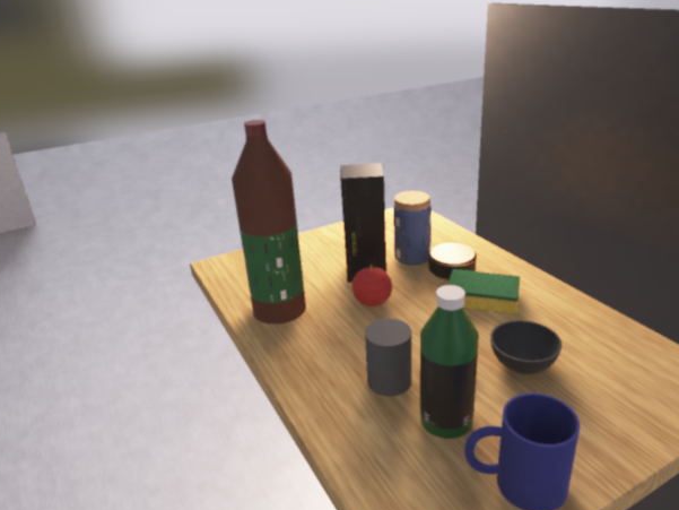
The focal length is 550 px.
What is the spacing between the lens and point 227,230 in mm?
2886

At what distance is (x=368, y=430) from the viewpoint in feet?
2.180

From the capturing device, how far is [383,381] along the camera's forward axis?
0.704m

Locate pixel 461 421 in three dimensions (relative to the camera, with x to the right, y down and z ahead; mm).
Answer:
(141, 193, 633)

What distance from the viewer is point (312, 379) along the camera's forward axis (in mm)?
754

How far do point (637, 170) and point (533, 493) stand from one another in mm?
675

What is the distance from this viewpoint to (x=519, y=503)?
0.552m

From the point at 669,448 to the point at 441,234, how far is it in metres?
0.603

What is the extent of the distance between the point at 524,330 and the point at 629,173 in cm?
42.7

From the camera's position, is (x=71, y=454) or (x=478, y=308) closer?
(x=478, y=308)

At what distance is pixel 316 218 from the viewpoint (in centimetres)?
294.5

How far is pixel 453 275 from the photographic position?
91.6 cm

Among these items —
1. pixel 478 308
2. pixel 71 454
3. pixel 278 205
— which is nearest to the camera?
pixel 278 205

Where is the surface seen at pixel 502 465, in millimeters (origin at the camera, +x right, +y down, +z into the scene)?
(167, 216, 559)

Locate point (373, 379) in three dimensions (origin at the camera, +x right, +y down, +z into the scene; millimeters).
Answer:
(44, 161, 713)

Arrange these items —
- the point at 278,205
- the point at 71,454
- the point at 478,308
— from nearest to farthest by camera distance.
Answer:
the point at 278,205 → the point at 478,308 → the point at 71,454

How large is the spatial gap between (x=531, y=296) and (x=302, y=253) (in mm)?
441

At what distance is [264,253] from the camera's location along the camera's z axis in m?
0.820

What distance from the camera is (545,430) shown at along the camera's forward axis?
0.583 metres

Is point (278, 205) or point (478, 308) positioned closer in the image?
point (278, 205)

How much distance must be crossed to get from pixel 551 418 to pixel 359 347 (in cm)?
30.9

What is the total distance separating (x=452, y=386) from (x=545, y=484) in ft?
0.435
